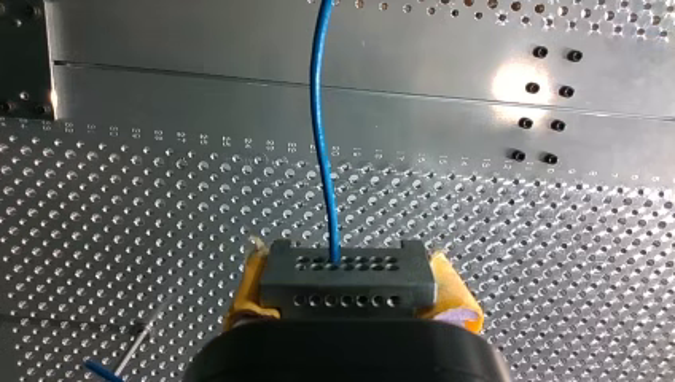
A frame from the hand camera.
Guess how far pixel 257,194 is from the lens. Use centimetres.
45.0 centimetres.

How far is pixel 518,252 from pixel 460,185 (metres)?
0.091 metres.

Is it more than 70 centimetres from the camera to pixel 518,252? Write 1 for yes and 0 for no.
0

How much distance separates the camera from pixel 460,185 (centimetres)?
45.2 centimetres.

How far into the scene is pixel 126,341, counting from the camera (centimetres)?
49.9 centimetres.

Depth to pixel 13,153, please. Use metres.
0.436 metres.

